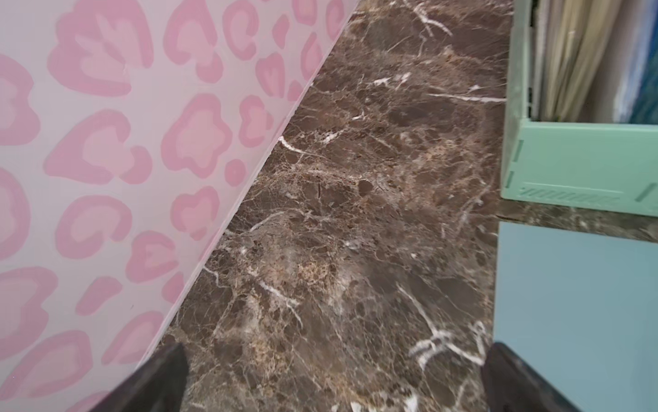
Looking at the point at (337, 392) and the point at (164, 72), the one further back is the point at (164, 72).
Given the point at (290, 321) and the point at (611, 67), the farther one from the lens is the point at (290, 321).
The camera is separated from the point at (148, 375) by 0.081 metres.
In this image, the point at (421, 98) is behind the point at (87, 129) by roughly 0.070 metres.
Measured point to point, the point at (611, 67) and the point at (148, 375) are 0.253 metres apart.
